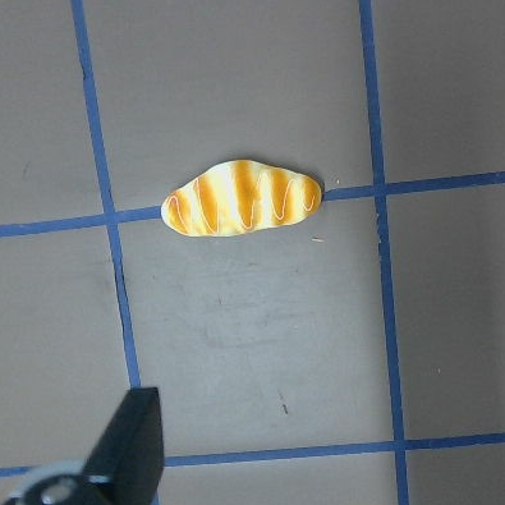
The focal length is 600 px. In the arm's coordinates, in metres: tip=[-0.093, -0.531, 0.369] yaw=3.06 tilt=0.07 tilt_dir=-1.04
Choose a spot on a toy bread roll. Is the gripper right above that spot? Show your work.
Toy bread roll: pixel (240, 196)
Going straight down, the gripper lands at: (337, 230)
Gap right in the image ≈ -0.079 m
Gap up in the image ≈ 0.033 m
Image right, in the arm's axes = (cos(yaw), sin(yaw)) = (cos(3.06), sin(3.06)) = (-0.997, 0.082)
Image up, in the arm's axes = (-sin(yaw), cos(yaw)) = (-0.082, -0.997)
Move = gap right × image right + gap up × image up = -0.079 × (-0.997, 0.082) + 0.033 × (-0.082, -0.997) = (0.076, -0.039) m
Target = tip + move = (-0.093, -0.531) + (0.076, -0.039) = (-0.017, -0.570) m
Distance to move = √(0.076² + (-0.039)²) = 0.085 m
Lined up (within 0.02 m)? 0.085 ≥ 0.02, so no
